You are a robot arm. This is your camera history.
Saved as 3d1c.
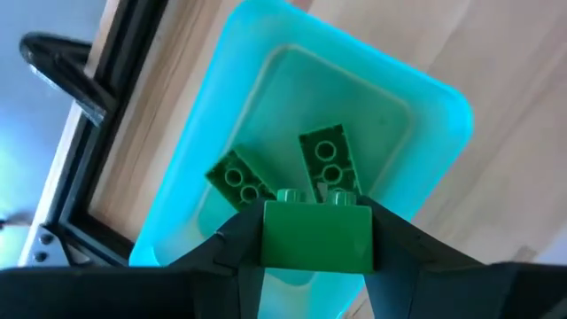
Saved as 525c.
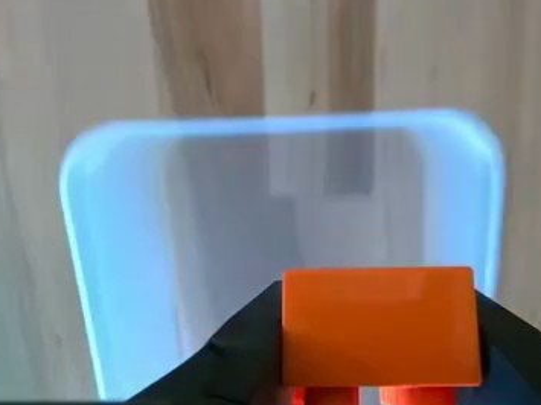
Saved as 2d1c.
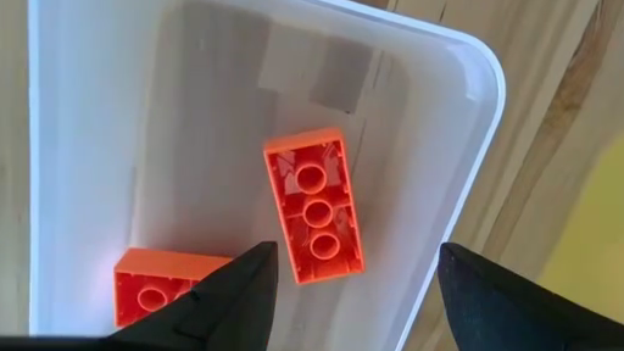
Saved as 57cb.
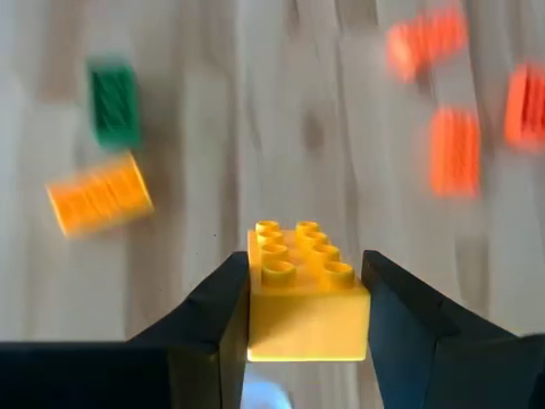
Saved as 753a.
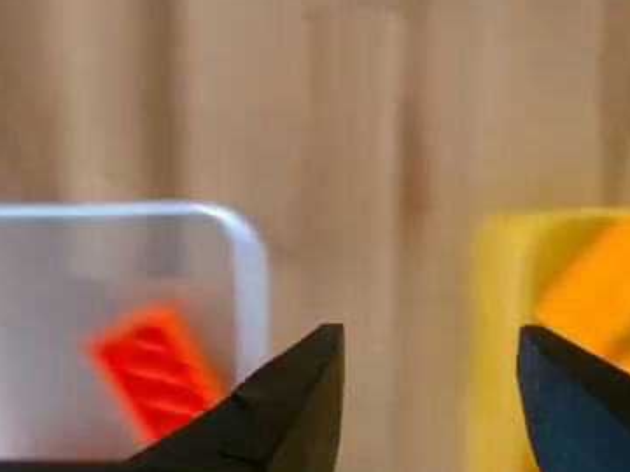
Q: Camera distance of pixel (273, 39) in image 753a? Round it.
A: roughly 24 centimeters
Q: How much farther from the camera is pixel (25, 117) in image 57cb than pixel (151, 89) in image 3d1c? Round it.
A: 7 centimeters
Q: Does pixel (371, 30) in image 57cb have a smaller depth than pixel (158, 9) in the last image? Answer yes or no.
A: no
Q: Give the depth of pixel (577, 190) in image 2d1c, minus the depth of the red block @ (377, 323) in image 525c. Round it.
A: 12 centimeters
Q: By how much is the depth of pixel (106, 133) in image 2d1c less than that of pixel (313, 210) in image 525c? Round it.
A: 3 centimeters
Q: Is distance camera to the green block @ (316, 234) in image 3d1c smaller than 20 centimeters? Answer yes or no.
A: yes
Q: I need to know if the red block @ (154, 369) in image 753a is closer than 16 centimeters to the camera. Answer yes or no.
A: no
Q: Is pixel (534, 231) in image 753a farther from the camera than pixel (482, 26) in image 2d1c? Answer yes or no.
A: yes
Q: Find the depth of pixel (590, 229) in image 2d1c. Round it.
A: roughly 21 centimeters
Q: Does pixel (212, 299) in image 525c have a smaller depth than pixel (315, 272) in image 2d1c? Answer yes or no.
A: no
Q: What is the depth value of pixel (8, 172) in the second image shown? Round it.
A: roughly 23 centimeters
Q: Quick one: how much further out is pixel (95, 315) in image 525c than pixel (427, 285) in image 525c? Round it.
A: roughly 16 centimeters
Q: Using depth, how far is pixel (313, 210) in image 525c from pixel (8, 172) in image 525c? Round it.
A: roughly 13 centimeters
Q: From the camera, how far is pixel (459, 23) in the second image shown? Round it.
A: roughly 19 centimeters
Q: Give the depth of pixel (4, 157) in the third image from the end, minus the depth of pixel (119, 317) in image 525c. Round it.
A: -5 centimeters
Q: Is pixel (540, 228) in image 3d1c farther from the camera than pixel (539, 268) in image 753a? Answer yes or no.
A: no
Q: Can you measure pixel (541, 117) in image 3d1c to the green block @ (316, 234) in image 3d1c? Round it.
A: roughly 19 centimeters
